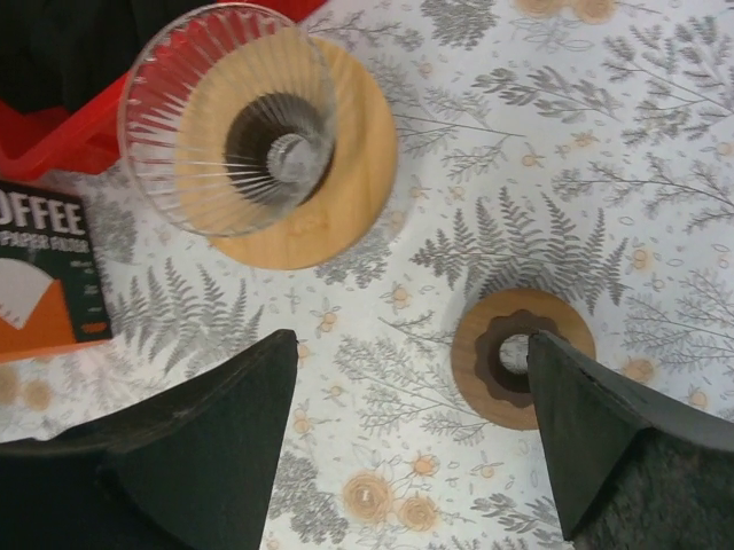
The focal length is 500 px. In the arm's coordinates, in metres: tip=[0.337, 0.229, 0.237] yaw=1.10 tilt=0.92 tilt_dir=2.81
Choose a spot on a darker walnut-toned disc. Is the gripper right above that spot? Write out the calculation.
Darker walnut-toned disc: pixel (515, 312)
Going straight down, the gripper lands at: (466, 314)
Error right in the picture ≈ 0.034 m
Error up in the picture ≈ 0.002 m
Picture right, in the arm's axes = (cos(yaw), sin(yaw)) = (cos(1.10), sin(1.10)) = (0.454, 0.891)
Picture up, in the arm's axes = (-sin(yaw), cos(yaw)) = (-0.891, 0.454)
Move = error right × picture right + error up × picture up = 0.034 × (0.454, 0.891) + 0.002 × (-0.891, 0.454) = (0.014, 0.031) m
New position = tip + move = (0.337, 0.229) + (0.014, 0.031) = (0.351, 0.260) m
Length of the move = √(0.014² + 0.031²) = 0.034 m
Lined up (within 0.02 m)? 0.034 ≥ 0.02, so no
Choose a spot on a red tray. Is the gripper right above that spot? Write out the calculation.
Red tray: pixel (63, 140)
Going straight down, the gripper lands at: (466, 314)
Error right in the picture ≈ -0.280 m
Error up in the picture ≈ 0.126 m
Picture right, in the arm's axes = (cos(yaw), sin(yaw)) = (cos(1.10), sin(1.10)) = (0.454, 0.891)
Picture up, in the arm's axes = (-sin(yaw), cos(yaw)) = (-0.891, 0.454)
Move = error right × picture right + error up × picture up = -0.280 × (0.454, 0.891) + 0.126 × (-0.891, 0.454) = (-0.239, -0.192) m
New position = tip + move = (0.337, 0.229) + (-0.239, -0.192) = (0.098, 0.037) m
Length of the move = √((-0.239)² + (-0.192)²) = 0.307 m
Lined up (within 0.02 m)? 0.307 ≥ 0.02, so no
